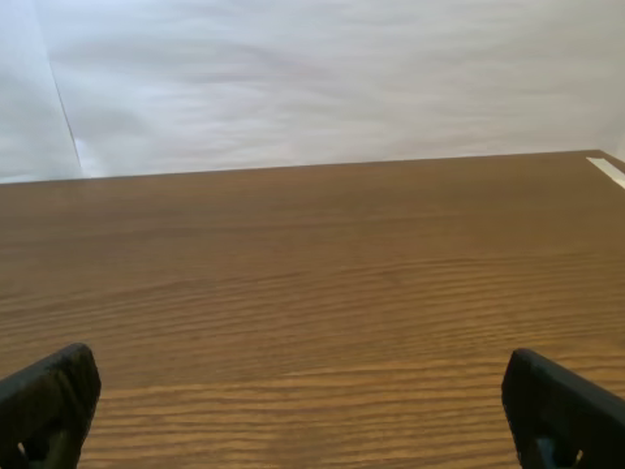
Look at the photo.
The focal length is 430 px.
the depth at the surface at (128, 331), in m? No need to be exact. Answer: 0.35 m
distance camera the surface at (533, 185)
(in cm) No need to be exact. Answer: 58 cm
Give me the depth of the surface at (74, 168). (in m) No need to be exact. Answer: 0.59 m
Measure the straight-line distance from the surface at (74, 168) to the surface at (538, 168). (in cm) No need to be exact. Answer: 66 cm
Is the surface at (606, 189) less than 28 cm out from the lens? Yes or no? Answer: No
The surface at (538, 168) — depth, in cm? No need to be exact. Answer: 63 cm
